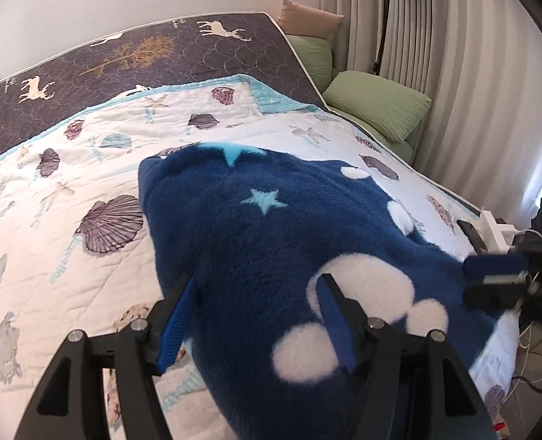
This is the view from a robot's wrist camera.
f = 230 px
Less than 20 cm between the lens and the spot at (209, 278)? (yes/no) Yes.
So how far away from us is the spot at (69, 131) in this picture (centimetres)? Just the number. 51.3
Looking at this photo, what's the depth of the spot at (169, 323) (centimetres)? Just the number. 7.2
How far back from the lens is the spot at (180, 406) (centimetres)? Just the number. 10.7
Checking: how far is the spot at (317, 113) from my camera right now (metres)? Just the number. 0.771
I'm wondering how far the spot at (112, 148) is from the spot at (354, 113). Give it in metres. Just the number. 0.983
